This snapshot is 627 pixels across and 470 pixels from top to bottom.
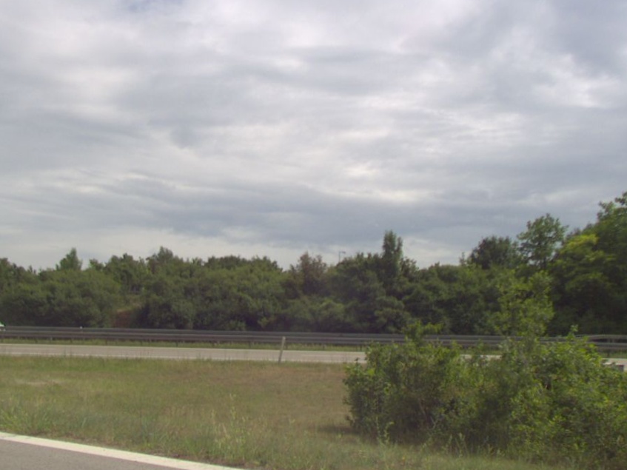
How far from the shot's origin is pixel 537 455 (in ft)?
41.7

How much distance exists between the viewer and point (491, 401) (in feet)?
44.4

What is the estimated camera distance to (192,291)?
2451 inches

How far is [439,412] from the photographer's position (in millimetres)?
14473

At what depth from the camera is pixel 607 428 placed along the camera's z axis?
43.5 ft

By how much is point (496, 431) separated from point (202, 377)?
13312 mm

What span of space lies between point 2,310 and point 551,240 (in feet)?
148

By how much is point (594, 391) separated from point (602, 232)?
173 feet

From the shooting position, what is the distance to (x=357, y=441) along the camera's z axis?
14.4m

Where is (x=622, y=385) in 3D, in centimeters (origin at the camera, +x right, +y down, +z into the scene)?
(553, 270, 1407)

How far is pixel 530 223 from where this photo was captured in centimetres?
6469

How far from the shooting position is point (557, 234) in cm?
6293

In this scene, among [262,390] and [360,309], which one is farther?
[360,309]

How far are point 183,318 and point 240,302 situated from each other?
571cm

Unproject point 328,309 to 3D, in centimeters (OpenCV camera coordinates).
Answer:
(109, 581, 5941)

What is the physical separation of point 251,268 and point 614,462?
56.9 m

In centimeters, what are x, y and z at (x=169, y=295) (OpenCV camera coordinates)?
(-1176, 478, 5907)

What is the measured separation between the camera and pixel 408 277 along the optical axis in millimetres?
63895

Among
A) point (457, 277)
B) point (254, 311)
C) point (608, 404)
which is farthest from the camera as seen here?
point (457, 277)

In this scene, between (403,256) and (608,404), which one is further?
(403,256)

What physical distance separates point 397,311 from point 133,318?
70.0ft

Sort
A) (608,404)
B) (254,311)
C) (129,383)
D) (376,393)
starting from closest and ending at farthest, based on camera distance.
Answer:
1. (608,404)
2. (376,393)
3. (129,383)
4. (254,311)

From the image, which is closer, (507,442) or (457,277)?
(507,442)
